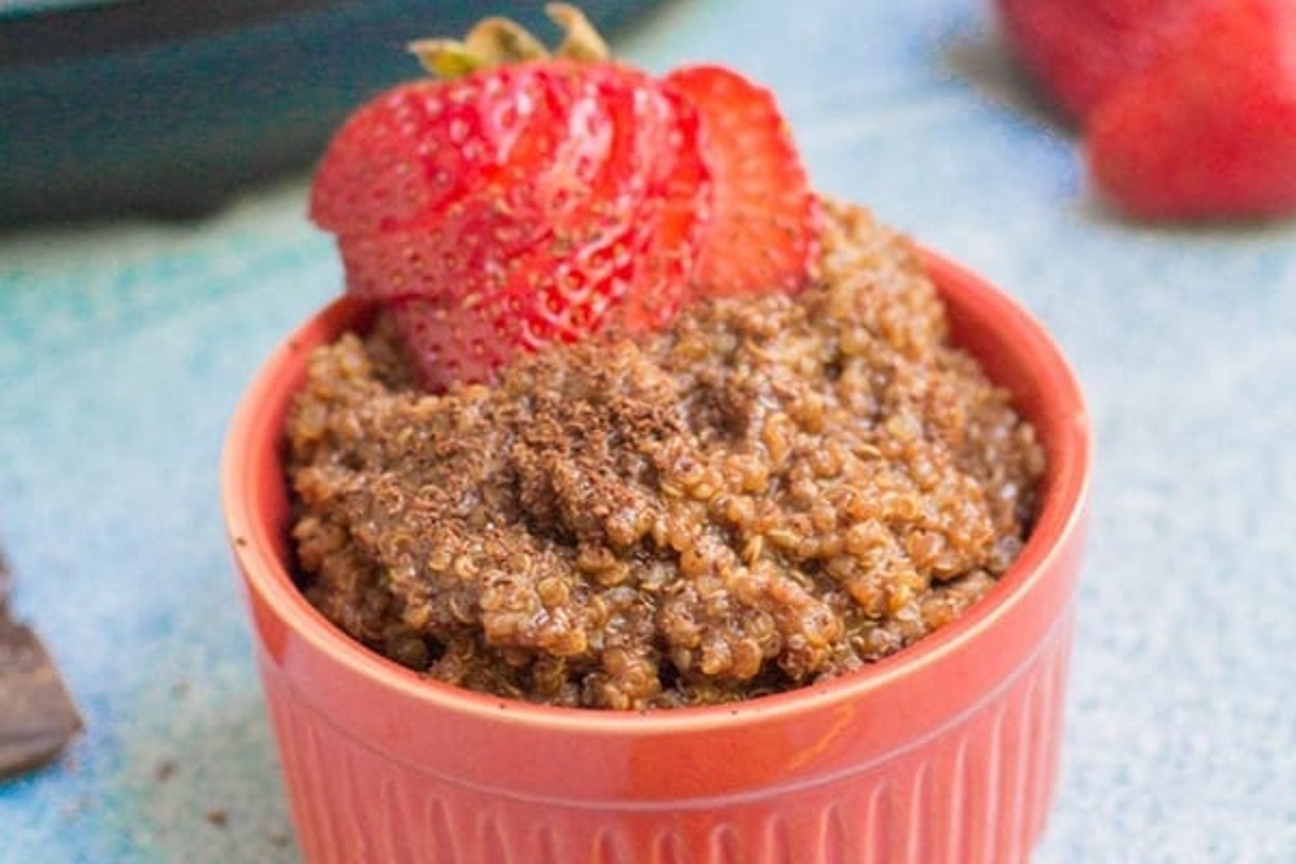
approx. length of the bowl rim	8.7 centimetres
